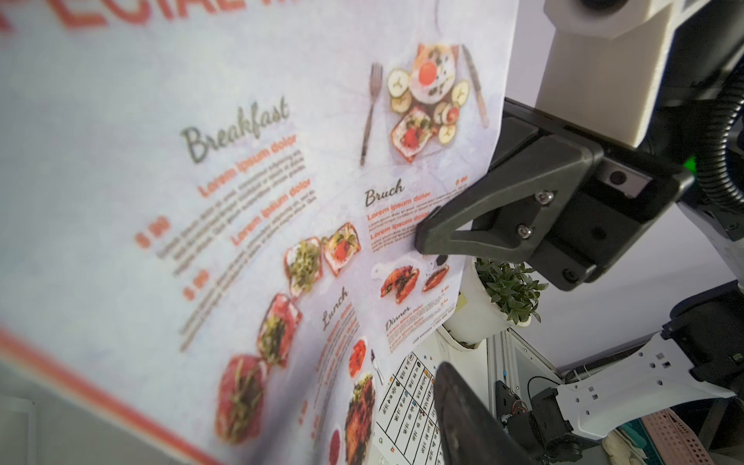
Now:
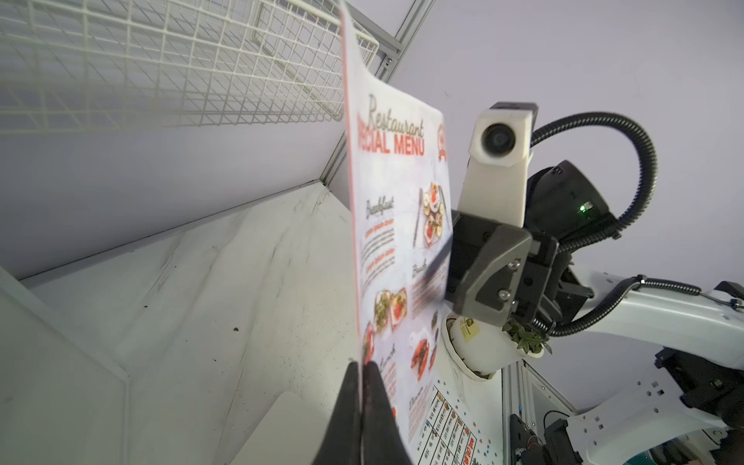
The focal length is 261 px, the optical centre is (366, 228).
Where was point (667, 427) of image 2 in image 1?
[668, 398]
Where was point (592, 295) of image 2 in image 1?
moved
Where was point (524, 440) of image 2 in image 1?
[509, 406]
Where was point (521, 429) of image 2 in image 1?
[506, 394]
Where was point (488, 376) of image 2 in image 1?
[474, 345]
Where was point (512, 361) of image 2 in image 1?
[498, 330]
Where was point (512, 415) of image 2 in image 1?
[497, 382]
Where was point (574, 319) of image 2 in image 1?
moved
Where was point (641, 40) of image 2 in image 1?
out of view
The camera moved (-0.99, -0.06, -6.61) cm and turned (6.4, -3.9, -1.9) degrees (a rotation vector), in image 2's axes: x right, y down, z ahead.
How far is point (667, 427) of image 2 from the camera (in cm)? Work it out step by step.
Same point in image 1: (668, 398)
Lens distortion: small, but non-square pixels can throw off triangulation
Depth: about 34.0 cm
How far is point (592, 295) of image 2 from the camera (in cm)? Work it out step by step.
Same point in image 1: it moved, so can't triangulate
Depth: about 27.3 cm
